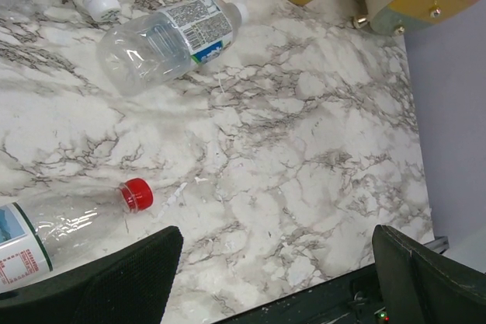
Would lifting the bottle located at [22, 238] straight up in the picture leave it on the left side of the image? yes
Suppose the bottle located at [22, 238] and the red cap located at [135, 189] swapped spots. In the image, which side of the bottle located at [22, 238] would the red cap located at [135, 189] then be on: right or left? left
